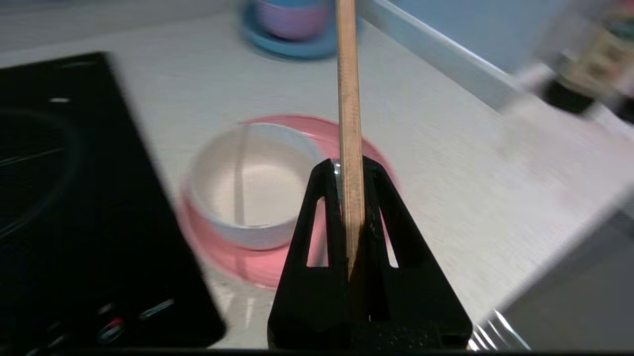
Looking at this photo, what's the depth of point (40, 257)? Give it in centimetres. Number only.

23.7

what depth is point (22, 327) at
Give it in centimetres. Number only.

20.9

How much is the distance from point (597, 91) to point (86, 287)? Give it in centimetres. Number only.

56.4

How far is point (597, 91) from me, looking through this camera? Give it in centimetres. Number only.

38.8

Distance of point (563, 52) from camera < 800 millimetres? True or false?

true

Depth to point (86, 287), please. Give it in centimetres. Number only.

22.6

